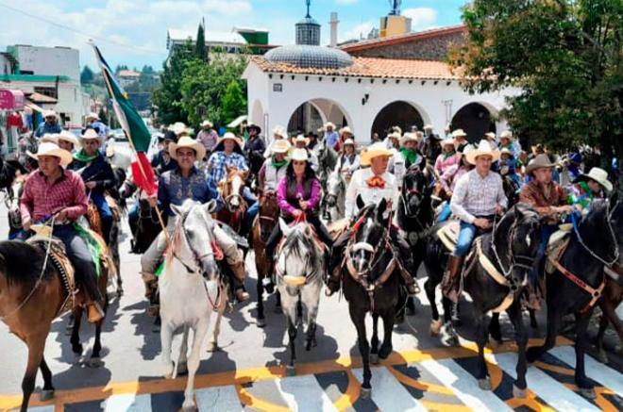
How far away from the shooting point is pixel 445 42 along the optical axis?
30.1 meters

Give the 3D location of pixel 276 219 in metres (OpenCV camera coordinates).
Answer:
(-0.55, 0.21, 7.85)

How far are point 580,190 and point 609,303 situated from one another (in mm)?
2672

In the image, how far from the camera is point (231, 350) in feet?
21.8

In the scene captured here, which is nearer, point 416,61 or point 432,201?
point 432,201

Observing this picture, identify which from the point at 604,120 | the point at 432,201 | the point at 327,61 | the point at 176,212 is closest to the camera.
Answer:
the point at 176,212

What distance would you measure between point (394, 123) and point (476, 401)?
2367 cm

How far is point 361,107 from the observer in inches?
928

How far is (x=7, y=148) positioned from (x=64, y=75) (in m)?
39.1

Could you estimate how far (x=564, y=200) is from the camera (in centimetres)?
661

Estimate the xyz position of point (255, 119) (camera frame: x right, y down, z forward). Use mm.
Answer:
(-2854, -4412, 25594)

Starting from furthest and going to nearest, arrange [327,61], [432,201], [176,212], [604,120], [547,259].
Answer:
[327,61] > [432,201] > [604,120] > [547,259] > [176,212]

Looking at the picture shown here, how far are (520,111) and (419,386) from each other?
487 cm

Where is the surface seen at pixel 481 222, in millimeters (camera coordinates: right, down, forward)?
(2077, 196, 6141)

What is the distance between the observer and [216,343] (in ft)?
21.9

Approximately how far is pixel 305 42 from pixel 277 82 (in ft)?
37.1

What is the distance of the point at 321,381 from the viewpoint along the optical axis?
581 centimetres

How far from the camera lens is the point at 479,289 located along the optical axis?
5.86 metres

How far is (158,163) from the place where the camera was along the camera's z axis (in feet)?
35.2

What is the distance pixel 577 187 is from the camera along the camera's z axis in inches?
325

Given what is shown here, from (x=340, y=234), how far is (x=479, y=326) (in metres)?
2.08

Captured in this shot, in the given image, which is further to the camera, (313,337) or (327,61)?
(327,61)

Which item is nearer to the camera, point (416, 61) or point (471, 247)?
point (471, 247)
